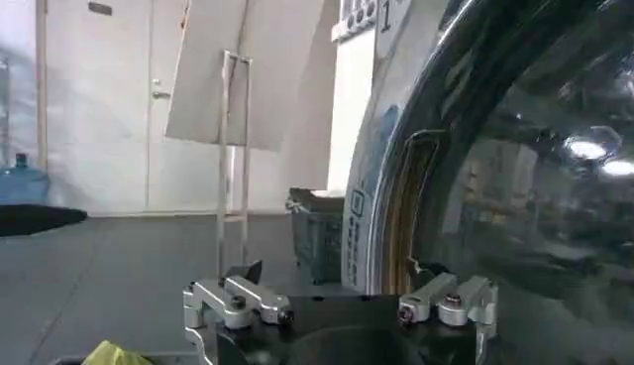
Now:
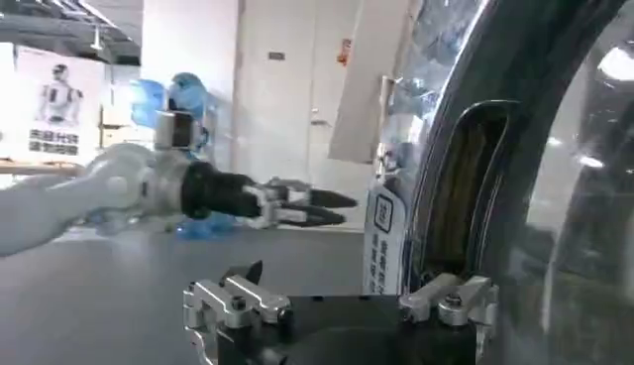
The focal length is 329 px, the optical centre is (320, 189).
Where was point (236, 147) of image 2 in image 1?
[44, 118]
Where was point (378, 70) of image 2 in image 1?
[220, 45]
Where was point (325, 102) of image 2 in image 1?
[167, 73]
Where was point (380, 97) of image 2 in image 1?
[223, 73]
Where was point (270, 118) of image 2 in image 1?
[96, 85]
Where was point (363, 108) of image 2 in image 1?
[203, 84]
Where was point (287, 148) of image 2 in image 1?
[121, 122]
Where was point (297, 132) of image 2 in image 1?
[135, 105]
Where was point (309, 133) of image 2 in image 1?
[150, 107]
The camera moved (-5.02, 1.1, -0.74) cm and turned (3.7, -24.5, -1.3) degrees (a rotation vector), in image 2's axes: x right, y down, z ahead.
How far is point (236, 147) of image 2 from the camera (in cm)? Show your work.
In image 1: (44, 118)
Lens distortion: small
Without the rotation = (44, 118) rotated by (-3.7, 24.5, 1.3) degrees = (231, 149)
Disparity in x = 231 − 236 = -5 px, too small to triangulate
Estimated depth ≈ 326.1 cm
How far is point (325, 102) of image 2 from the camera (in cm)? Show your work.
In image 1: (167, 73)
Lens distortion: small
Without the rotation = (167, 73) rotated by (-3.7, 24.5, 1.3) degrees = (321, 104)
Disparity in x = 321 − 325 = -4 px, too small to triangulate
Estimated depth ≈ 326.4 cm
